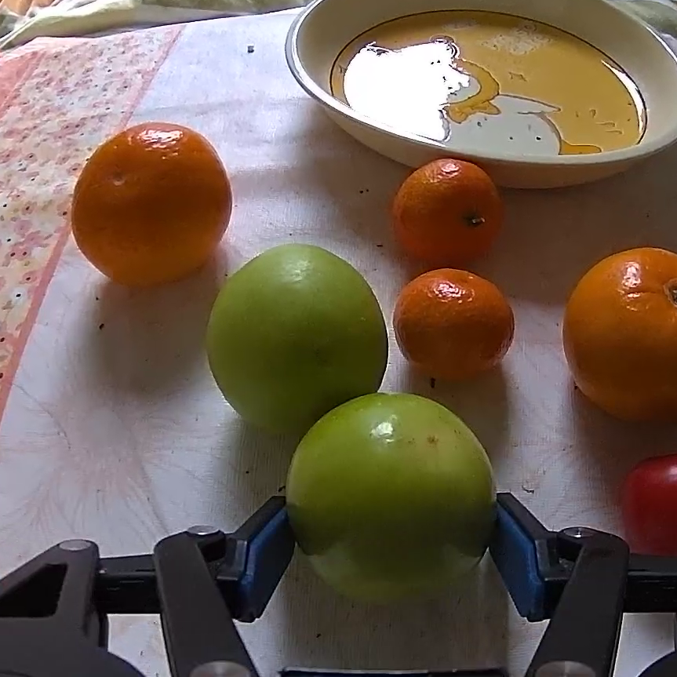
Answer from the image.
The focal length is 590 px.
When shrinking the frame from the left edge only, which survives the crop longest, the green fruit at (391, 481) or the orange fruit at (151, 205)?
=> The green fruit.
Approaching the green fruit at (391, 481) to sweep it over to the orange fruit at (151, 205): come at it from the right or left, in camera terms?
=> Right.
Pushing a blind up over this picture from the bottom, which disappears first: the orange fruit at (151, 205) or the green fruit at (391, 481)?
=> The green fruit.
